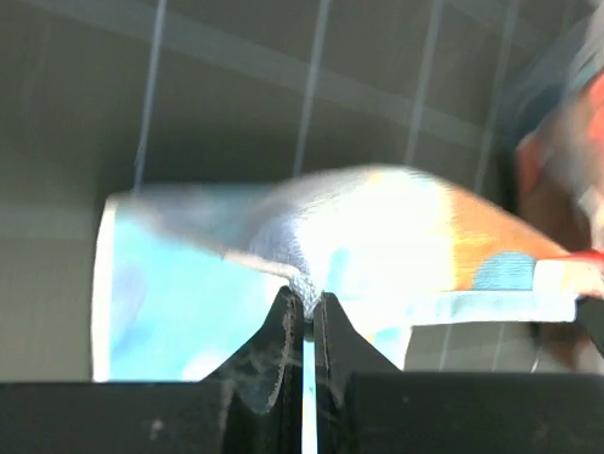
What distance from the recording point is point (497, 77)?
0.437 m

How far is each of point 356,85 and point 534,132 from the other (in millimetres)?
208

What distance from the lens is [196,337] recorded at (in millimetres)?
295

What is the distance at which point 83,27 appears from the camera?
0.235 meters

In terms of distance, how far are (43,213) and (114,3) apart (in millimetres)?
110

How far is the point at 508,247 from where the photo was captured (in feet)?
0.760

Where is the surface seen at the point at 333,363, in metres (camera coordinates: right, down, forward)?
(0.006, 0.024, 0.084)

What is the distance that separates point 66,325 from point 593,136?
1.480 ft

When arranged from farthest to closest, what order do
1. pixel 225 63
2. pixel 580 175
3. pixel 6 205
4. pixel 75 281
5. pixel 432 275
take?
pixel 580 175, pixel 225 63, pixel 75 281, pixel 6 205, pixel 432 275

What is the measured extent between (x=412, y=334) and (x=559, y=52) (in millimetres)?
306

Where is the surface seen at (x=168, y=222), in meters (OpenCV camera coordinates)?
(-0.076, -0.003, 0.274)

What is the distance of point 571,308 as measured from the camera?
0.250 meters

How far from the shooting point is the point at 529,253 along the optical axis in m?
0.236

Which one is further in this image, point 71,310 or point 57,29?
point 71,310

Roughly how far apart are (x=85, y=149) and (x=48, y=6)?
0.066m

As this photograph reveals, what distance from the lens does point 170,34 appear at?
260 mm

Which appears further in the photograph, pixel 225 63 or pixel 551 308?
pixel 225 63

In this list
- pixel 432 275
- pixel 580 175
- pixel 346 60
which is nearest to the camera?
pixel 432 275

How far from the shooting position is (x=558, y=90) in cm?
44.2

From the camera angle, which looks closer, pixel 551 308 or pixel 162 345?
pixel 551 308

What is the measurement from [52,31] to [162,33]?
0.173ft

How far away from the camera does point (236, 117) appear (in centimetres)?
29.1

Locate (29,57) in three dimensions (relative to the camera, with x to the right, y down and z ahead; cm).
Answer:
(-12.5, -7.8, 22.5)
